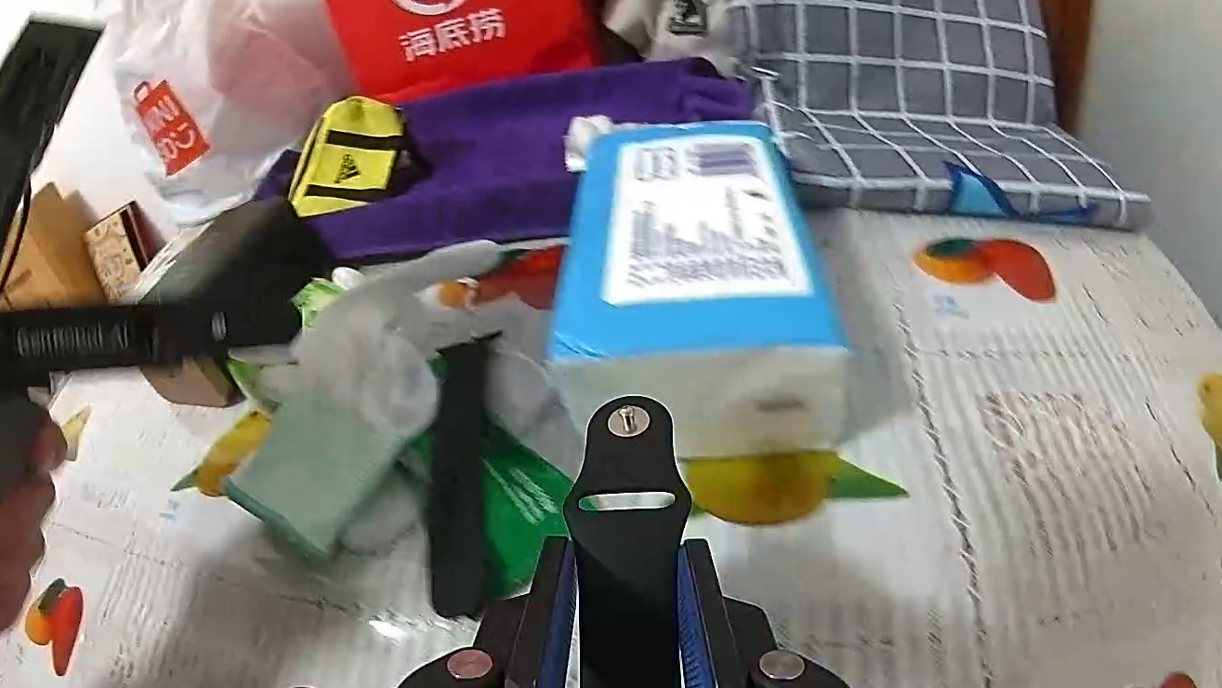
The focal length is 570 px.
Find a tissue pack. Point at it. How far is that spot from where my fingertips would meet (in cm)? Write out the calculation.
Where the fingertips would meet: pixel (630, 568), depth: about 12.9 cm
Tissue pack: pixel (694, 298), depth: about 17.1 cm
Ahead = object depth - fingertip depth = 17.1 - 12.9 = 4.2 cm
Right of the fingertips: about 2.0 cm
Down from the fingertips: about -7.0 cm
Distance = sqrt(ahead^2 + right^2 + down^2) = sqrt(4.2^2 + 2.0^2 + (-7.0)^2) = 8.4 cm
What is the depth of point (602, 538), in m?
0.118
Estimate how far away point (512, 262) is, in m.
0.300
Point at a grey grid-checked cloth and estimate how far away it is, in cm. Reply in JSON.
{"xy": [885, 1], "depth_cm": 30.5}
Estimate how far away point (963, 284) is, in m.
0.241
